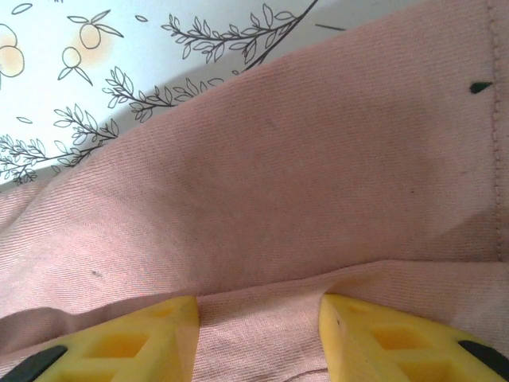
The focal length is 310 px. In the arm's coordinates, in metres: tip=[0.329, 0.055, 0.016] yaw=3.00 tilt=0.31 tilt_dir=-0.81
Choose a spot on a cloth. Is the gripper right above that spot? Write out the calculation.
Cloth: pixel (342, 169)
Going straight down, the gripper lands at: (261, 306)
Error right in the picture ≈ 0.021 m
Error up in the picture ≈ 0.044 m
Picture right, in the arm's axes = (cos(yaw), sin(yaw)) = (cos(3.00), sin(3.00)) = (-0.990, 0.141)
Picture up, in the arm's axes = (-sin(yaw), cos(yaw)) = (-0.141, -0.990)
Move = error right · picture right + error up · picture up = 0.021 · (-0.990, 0.141) + 0.044 · (-0.141, -0.990) = (-0.027, -0.041) m
Goal = tip + move = (0.329, 0.055) + (-0.027, -0.041) = (0.302, 0.014) m
Length of the move = √((-0.027)² + (-0.041)²) = 0.049 m
Lined up (within 0.02 m)? 0.049 ≥ 0.02, so no
